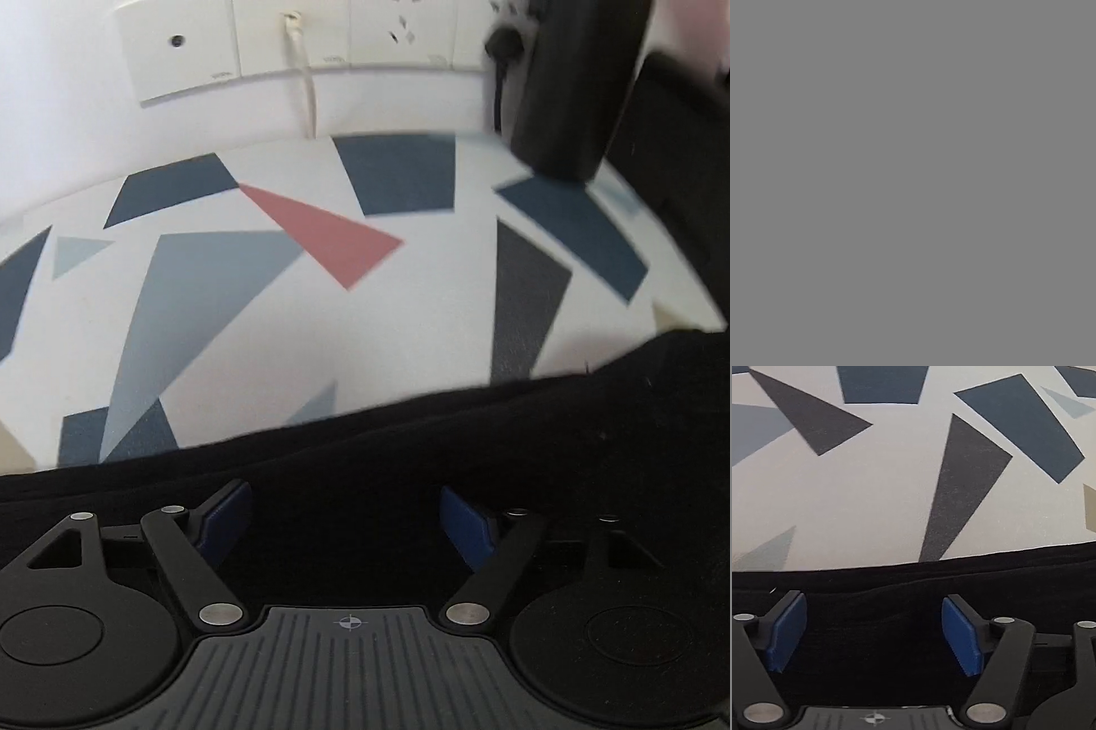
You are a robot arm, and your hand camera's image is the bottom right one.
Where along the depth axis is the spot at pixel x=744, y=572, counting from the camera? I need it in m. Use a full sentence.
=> From the viewpoint of this photo, the spot at pixel x=744, y=572 is 0.18 m away.
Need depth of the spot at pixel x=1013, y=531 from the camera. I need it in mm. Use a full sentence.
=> From the viewpoint of this photo, the spot at pixel x=1013, y=531 is 244 mm away.
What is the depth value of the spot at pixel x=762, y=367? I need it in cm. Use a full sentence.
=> The distance between the lens and the spot at pixel x=762, y=367 is 30 cm.
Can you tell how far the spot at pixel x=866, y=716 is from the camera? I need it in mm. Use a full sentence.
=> Looking through the camera, the spot at pixel x=866, y=716 is about 63 mm away.
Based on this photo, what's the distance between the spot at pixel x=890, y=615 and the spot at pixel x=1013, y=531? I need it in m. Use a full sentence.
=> The distance from the spot at pixel x=890, y=615 to the spot at pixel x=1013, y=531 is 0.11 m.
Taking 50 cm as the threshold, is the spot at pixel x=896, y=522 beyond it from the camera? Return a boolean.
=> False
